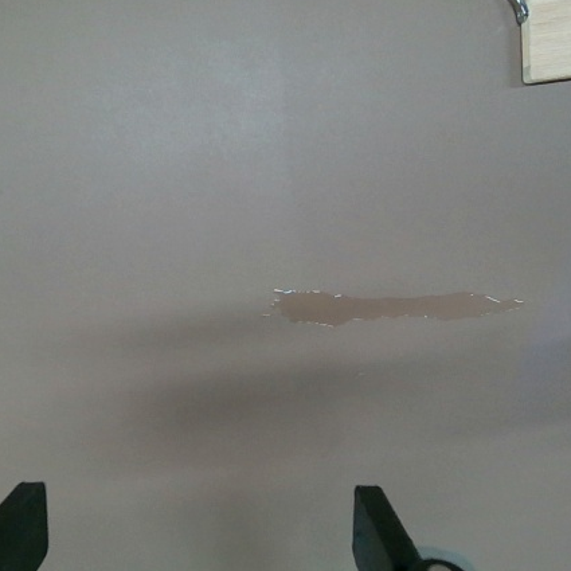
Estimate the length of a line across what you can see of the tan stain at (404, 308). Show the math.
Physical size ≈ 27.1 cm
Opposite edges: (274, 307), (512, 310)
Apparent size = sqrt((512 - 274)^2 + (310 - 307)^2) = 238 px
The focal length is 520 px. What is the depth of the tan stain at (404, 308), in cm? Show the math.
Distance = focal length * physical size / apparent size = 520 * 27.1 / 238 = 59.2 cm
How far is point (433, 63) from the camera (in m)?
0.537
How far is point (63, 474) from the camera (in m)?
0.631
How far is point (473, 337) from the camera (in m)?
0.596
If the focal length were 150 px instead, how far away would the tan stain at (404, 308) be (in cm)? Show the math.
Distance = focal length * physical size / apparent size = 150 * 27.1 / 238 = 17.1 cm
